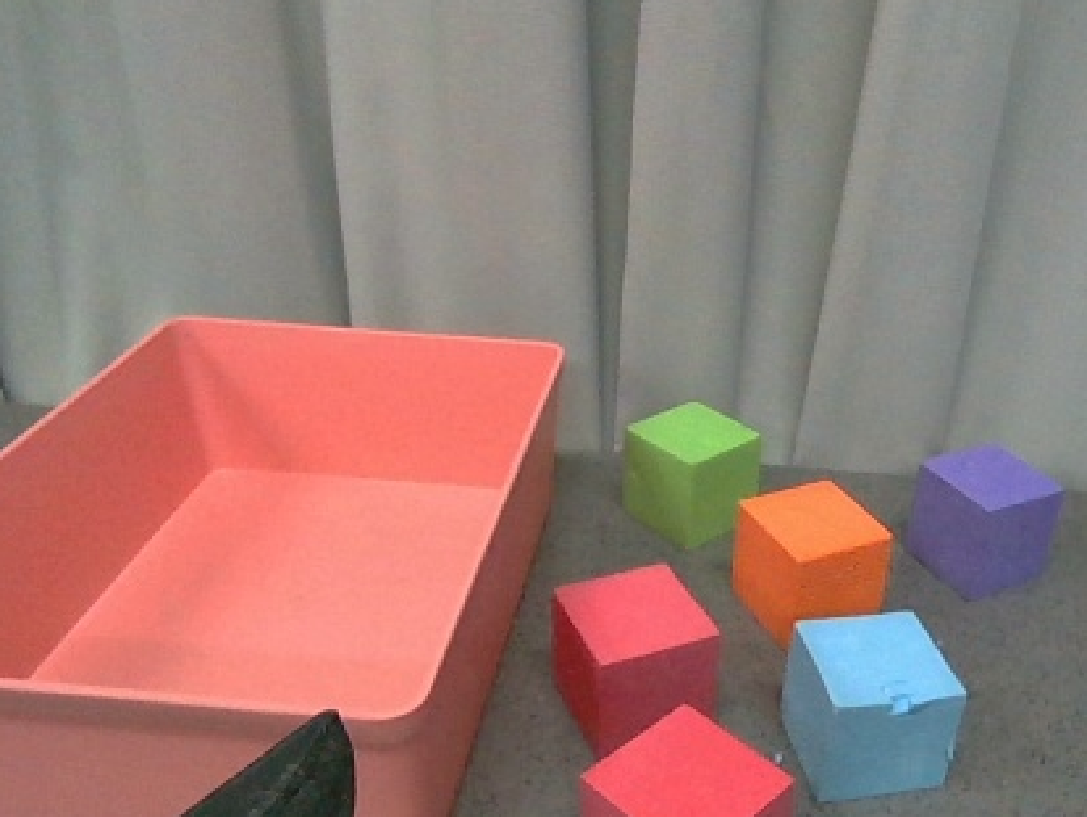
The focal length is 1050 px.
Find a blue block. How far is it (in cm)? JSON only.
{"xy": [873, 697], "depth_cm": 44.0}
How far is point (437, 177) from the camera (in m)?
0.64
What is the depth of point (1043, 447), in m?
0.70
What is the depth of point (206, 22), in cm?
60.0
